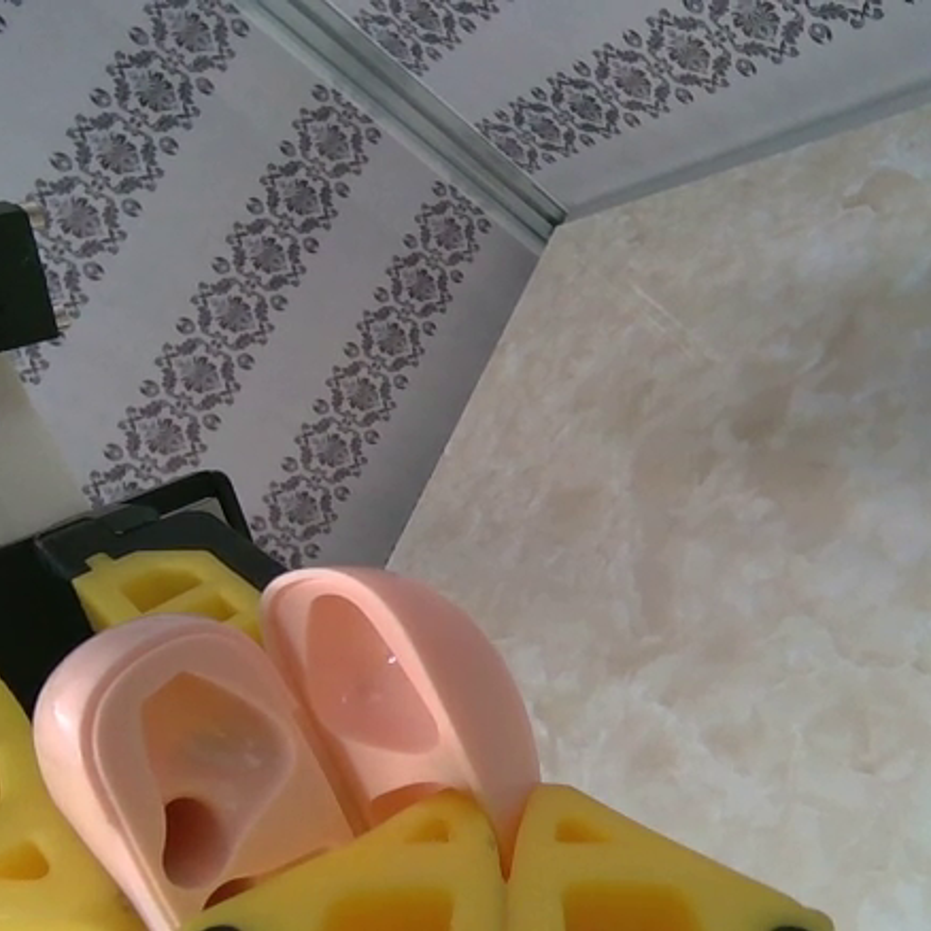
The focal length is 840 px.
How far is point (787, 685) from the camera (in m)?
0.364
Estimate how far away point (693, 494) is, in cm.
46.7
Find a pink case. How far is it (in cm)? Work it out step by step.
Pixel: (205, 759)
Edges: (56, 801), (513, 682)
Span in the image = sqrt((513 - 56)^2 + (801 - 682)^2) = 472 px
True span ≈ 4.7 cm
Distance from the camera = focal length * true span / span in the image = 840 * 4.7 / 472 = 8.4 cm
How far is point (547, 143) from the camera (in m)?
0.735
